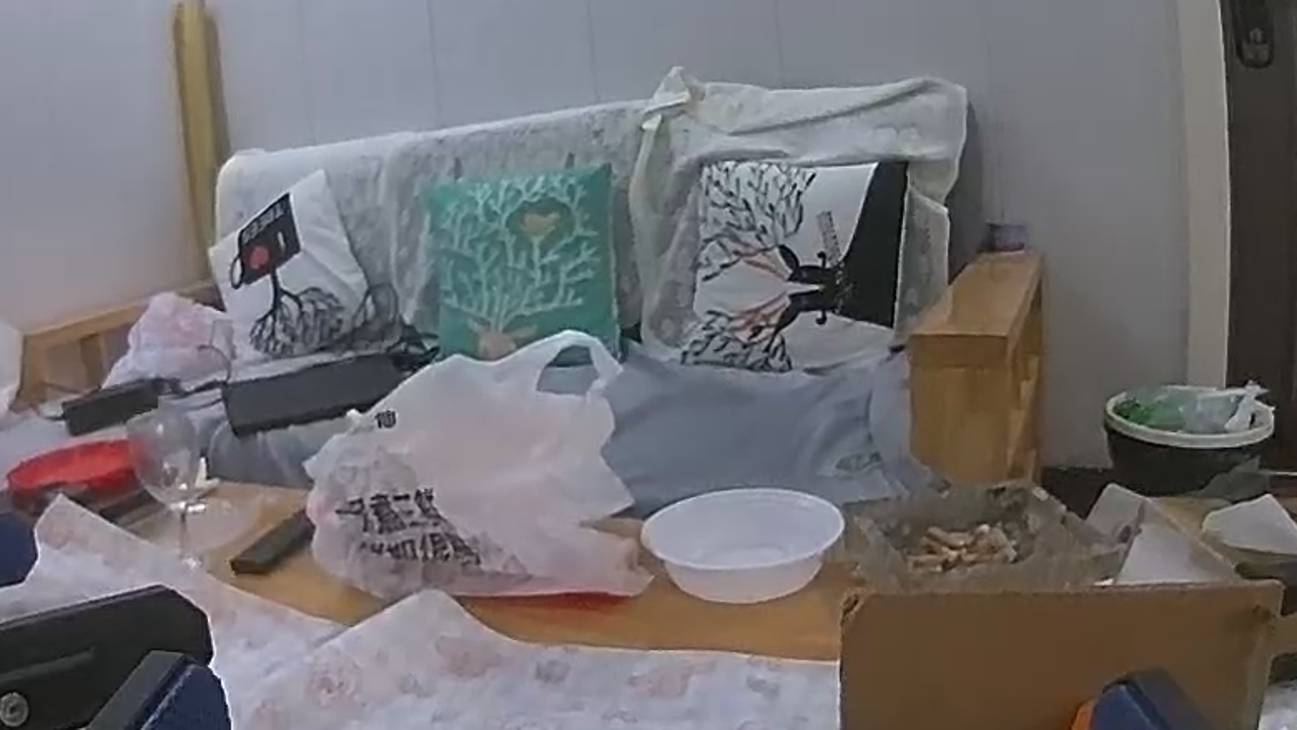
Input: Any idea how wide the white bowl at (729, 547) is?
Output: 5.1 inches
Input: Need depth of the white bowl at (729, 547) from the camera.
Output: 27.6 inches
